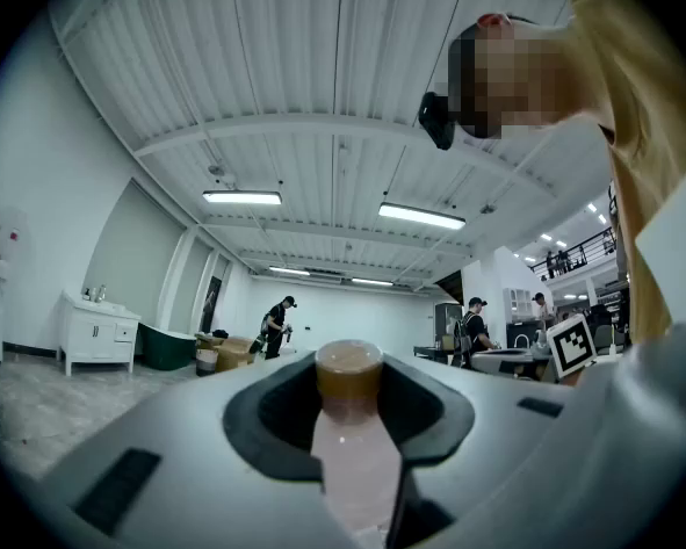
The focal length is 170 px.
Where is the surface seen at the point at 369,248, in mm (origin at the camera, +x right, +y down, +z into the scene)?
(567, -543, 3668)

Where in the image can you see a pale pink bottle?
(351,442)

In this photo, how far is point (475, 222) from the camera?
7.724ft

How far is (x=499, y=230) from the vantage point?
2.393 m

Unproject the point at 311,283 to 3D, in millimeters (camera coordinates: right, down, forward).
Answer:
(-869, 260, 4822)

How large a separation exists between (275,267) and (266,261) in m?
0.324

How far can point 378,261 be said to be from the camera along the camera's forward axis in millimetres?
4237

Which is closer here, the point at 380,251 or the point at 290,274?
the point at 380,251

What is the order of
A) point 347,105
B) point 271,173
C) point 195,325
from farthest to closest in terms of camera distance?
point 195,325, point 271,173, point 347,105

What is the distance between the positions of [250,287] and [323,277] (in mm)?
2216

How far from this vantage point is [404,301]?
4956 millimetres

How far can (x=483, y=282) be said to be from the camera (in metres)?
2.779

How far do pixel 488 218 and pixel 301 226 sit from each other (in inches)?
121.49

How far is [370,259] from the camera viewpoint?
13.672 ft

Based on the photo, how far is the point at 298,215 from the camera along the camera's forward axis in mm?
2748

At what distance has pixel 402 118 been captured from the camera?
116.2 centimetres

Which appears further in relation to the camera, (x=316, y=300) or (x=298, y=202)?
(x=316, y=300)

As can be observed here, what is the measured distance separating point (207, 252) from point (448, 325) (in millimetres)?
6094
